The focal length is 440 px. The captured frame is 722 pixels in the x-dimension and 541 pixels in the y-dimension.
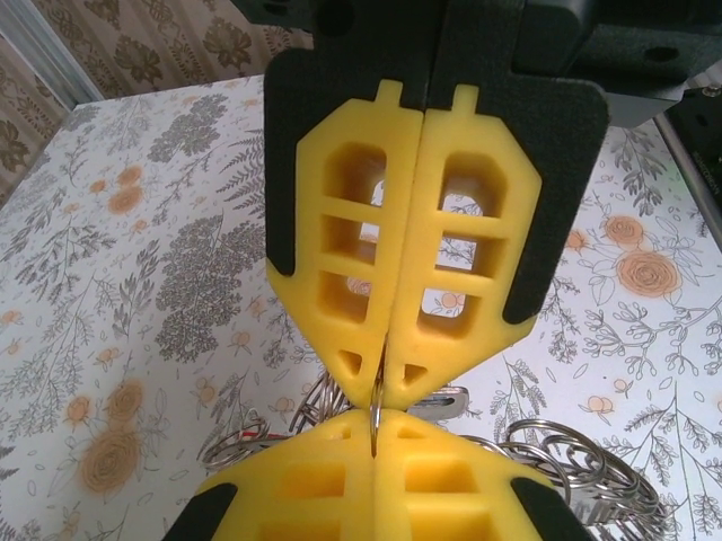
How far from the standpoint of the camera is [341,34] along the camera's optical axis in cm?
6.9

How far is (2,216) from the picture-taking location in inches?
19.86

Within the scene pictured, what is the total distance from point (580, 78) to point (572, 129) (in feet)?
0.15

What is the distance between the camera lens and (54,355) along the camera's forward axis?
371mm

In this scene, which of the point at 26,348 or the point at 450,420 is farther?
the point at 26,348

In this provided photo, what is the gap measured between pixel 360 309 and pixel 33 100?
0.74 meters

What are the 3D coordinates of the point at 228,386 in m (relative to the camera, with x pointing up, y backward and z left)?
(-0.084, -0.322, 0.100)

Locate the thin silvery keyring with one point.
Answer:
[375,415]

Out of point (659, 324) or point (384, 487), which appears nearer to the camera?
point (384, 487)

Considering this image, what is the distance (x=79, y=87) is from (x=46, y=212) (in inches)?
10.79

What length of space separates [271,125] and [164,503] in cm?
29.5

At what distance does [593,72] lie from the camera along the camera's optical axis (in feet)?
0.31

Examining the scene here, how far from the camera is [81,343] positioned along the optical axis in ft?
1.22

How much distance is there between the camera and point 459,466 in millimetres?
70

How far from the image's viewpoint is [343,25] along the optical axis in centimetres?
6.9

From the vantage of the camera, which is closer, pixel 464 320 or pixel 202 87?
pixel 464 320

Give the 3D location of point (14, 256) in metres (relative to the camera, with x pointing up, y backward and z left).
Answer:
(0.016, -0.459, 0.370)

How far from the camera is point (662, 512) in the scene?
0.22 metres
